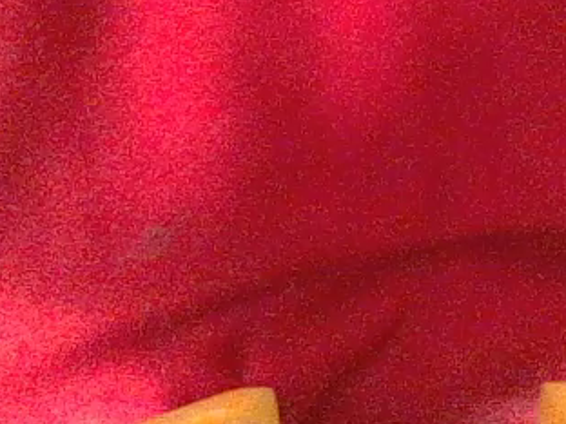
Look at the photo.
Operator: What distance separates the soft plain red t-shirt at (396, 40) from the camera? Give it in millimetres. Digits only.
Robot: 88
Operator: Give the 3D distance separating the soft plain red t-shirt at (396, 40) and point (129, 321). Give it in millimetres. Digits only.
Robot: 52
Operator: Roughly how far is point (240, 196) from point (291, 42) in the actual scene? Give it in millimetres. Digits only.
Robot: 21
Operator: I want to know how far point (129, 321) is from the camera. Give it in millimetres. Digits only.
Robot: 102
